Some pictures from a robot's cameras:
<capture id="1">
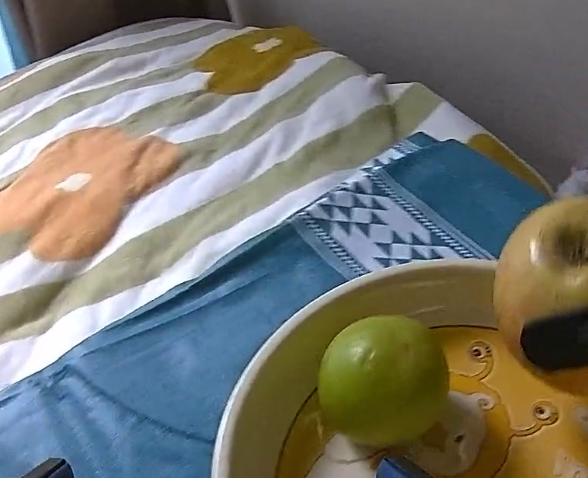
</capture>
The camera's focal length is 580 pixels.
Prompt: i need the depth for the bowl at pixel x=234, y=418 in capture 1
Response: About 8.5 inches from the camera.

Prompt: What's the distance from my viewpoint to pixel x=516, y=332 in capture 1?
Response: Around 7.7 inches.

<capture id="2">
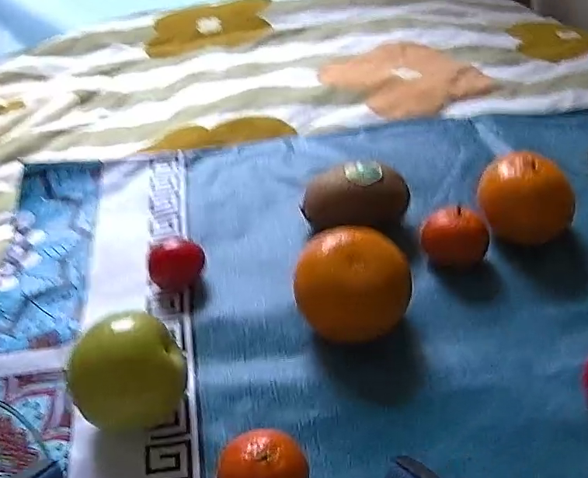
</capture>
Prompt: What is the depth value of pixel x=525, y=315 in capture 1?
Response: Roughly 7.5 inches.

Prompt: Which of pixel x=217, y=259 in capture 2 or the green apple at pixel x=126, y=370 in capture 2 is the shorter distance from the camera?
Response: Should be the green apple at pixel x=126, y=370 in capture 2.

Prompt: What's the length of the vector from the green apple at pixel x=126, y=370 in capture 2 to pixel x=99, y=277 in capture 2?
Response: Just about 4.9 inches.

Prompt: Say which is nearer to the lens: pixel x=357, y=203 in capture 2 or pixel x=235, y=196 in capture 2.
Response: Pixel x=357, y=203 in capture 2 is closest.

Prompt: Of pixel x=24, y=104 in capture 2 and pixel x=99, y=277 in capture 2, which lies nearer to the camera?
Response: It looks like pixel x=99, y=277 in capture 2 is nearer.

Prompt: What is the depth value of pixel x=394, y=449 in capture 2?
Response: Depth: 9.6 inches.

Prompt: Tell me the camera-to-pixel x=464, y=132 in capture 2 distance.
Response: Close to 17.7 inches.

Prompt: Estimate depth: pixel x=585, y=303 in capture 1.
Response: Pixel x=585, y=303 in capture 1 sits about 6.8 inches away.

